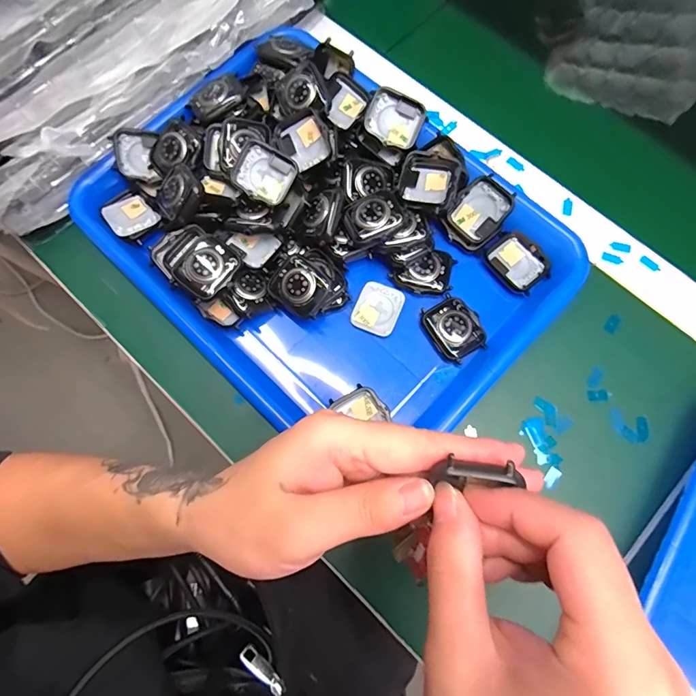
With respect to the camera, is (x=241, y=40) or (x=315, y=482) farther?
(x=241, y=40)

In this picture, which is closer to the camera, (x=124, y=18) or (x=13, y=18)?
(x=13, y=18)

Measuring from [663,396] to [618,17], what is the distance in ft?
2.278

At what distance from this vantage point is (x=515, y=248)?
32.7 centimetres

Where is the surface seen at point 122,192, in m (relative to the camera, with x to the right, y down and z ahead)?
(-0.180, -0.124, 0.331)

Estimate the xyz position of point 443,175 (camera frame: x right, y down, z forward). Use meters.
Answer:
(0.072, -0.130, 0.312)

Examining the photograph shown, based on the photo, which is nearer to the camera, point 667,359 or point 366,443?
point 366,443

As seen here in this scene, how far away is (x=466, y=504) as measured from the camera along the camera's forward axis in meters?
0.168

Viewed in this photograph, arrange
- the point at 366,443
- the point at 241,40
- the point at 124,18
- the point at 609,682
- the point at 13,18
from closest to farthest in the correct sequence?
the point at 609,682 → the point at 366,443 → the point at 13,18 → the point at 124,18 → the point at 241,40

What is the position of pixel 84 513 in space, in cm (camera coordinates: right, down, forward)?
(-14.8, 9.2, 23.3)

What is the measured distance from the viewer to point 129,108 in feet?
1.041

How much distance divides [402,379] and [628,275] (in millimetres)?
197

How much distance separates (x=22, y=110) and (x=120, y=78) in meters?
0.069

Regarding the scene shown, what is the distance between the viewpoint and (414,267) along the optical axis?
31.5cm

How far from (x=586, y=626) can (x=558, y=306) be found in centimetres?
21.5

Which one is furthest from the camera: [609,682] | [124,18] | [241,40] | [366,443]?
[241,40]

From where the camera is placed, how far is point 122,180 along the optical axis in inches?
13.00

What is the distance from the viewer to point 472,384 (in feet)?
0.934

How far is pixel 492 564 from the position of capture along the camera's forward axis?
17.6 centimetres

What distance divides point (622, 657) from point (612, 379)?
23.5 cm

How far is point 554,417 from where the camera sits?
30.0cm

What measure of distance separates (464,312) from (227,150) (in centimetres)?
21.2

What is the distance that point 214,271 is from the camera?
29.3 centimetres
